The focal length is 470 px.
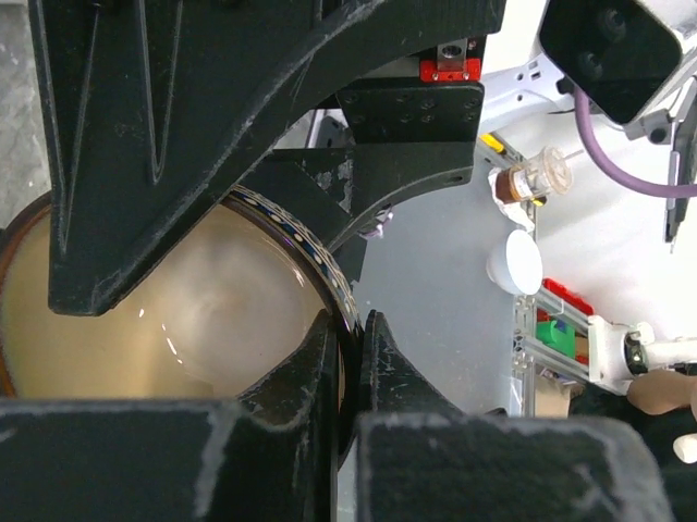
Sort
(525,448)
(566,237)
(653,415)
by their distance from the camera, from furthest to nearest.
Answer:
(566,237)
(653,415)
(525,448)

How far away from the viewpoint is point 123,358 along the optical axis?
0.159m

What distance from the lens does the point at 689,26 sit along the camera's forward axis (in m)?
0.117

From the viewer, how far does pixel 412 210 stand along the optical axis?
75.6cm

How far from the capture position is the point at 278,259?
14.1cm

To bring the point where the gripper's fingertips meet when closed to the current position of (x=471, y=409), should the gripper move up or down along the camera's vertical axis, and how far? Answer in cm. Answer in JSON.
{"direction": "down", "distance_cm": 22.2}

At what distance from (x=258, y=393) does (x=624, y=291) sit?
248.7cm

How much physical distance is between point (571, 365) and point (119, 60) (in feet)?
3.438

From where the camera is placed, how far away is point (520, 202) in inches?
38.42

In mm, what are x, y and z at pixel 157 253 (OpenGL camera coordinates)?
(-42, 2, -107)

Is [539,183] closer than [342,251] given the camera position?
No

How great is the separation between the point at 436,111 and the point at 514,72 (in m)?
0.307

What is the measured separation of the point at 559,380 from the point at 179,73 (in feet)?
3.506

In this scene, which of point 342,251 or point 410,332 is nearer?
point 342,251

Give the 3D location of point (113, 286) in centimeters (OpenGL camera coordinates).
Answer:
(-5.1, -0.6, -10.6)

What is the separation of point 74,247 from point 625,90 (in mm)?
158

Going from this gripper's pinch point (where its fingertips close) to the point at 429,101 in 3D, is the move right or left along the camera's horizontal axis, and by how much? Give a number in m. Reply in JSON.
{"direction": "right", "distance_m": 0.025}

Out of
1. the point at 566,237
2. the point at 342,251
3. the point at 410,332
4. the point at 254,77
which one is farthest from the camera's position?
the point at 566,237

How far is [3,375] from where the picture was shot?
15.5cm

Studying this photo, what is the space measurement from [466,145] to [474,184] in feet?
2.402

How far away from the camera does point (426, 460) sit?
0.103 feet

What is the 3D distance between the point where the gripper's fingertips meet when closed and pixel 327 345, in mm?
39

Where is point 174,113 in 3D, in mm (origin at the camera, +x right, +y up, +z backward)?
(-38, 33, -107)

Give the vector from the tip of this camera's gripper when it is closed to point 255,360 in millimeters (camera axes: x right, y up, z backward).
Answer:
(-33, -14, -4)

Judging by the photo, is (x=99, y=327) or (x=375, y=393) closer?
(x=375, y=393)

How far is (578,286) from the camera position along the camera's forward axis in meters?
2.199

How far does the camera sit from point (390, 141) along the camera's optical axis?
0.632ft
